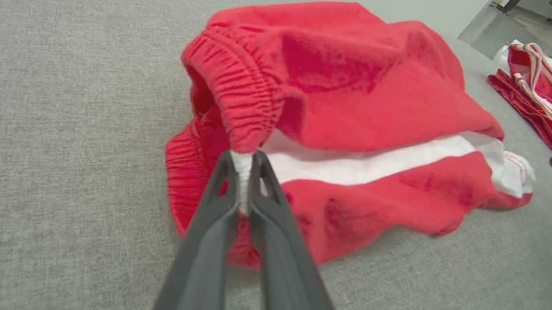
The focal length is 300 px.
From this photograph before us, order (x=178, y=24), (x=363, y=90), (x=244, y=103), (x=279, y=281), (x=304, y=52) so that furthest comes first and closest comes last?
(x=178, y=24), (x=363, y=90), (x=304, y=52), (x=244, y=103), (x=279, y=281)

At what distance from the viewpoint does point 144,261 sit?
4.87 inches

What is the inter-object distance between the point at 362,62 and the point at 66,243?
6.09 inches

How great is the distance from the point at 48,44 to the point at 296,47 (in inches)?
6.52

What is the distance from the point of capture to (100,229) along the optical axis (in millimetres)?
123

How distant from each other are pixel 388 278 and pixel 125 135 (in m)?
0.162

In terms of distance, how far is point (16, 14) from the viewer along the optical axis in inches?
7.08

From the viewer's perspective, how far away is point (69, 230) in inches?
4.62

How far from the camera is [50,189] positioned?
0.123 metres

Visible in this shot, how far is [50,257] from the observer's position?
109mm

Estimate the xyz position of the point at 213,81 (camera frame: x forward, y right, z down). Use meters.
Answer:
(0.101, -0.021, -0.025)

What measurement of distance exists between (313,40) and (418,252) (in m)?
0.142

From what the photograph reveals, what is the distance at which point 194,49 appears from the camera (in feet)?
0.366

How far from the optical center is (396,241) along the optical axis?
18.9 centimetres

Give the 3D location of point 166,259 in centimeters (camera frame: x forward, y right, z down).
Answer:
(12.8, -4.8, 4.6)

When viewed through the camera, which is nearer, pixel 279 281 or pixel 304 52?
pixel 279 281

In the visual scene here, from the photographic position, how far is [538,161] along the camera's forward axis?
345mm

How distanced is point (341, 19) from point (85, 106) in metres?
0.163

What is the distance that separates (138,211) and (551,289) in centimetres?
28.4

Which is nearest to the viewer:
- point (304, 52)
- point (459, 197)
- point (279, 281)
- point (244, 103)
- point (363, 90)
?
point (279, 281)

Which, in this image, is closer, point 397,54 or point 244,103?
point 244,103

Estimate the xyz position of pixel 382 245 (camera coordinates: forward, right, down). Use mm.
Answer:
(183, 60, 52)

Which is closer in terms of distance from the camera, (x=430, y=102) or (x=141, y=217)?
(x=141, y=217)
